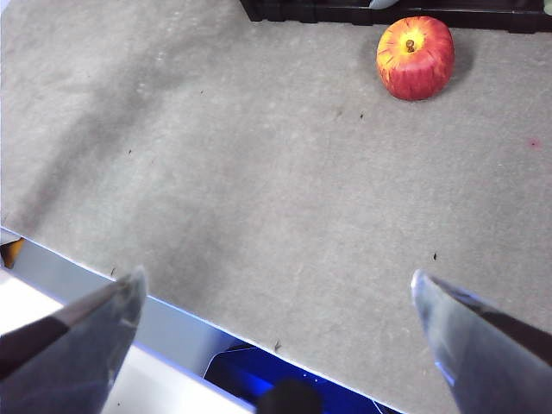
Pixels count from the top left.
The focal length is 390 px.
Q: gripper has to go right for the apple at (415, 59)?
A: yep
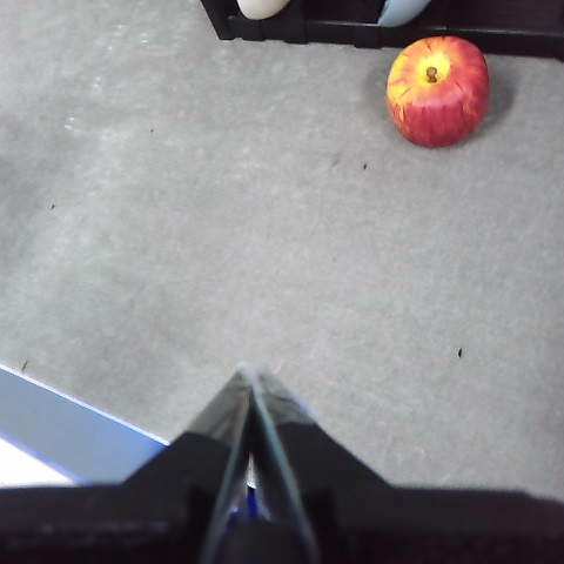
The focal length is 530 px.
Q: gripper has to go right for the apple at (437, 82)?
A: yep
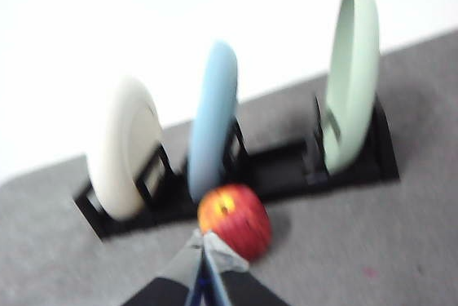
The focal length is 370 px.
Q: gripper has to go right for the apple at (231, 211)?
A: yep
